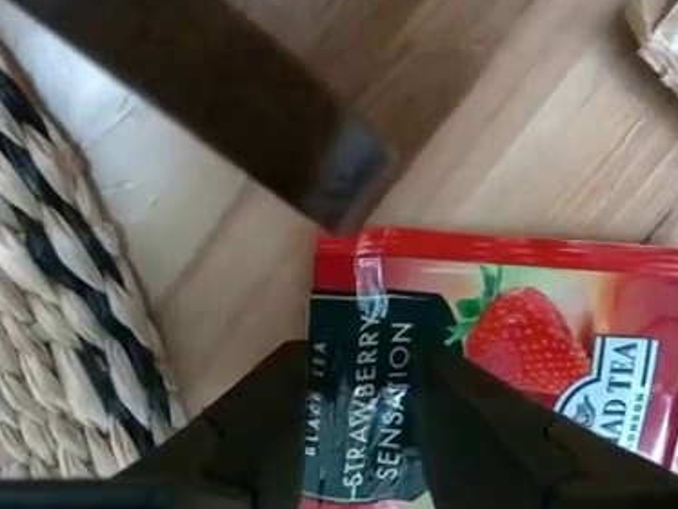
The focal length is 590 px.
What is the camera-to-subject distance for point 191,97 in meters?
0.086

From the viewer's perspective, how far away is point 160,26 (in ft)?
0.270

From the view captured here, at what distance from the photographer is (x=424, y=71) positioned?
0.090 meters

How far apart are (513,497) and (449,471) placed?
0.065ft

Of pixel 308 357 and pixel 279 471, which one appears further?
pixel 308 357

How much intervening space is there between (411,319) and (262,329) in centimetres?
2.5

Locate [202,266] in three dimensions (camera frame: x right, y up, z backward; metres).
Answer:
(-0.022, -0.002, -0.093)

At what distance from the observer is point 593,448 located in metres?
0.067

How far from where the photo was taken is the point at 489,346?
102 mm

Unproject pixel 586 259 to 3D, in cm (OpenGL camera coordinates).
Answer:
(4.2, -0.1, -10.1)

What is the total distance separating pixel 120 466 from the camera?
0.311 ft

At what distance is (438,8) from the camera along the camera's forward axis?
0.088 m

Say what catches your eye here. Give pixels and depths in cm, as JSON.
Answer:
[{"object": "red strawberry tea packet", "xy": [524, 337], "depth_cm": 10.3}]

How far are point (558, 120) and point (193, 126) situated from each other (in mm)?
57

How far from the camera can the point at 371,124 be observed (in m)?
0.091

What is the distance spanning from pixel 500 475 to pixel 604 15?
7.0cm

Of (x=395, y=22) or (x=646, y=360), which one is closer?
(x=395, y=22)

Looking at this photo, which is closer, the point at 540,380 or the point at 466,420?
the point at 466,420
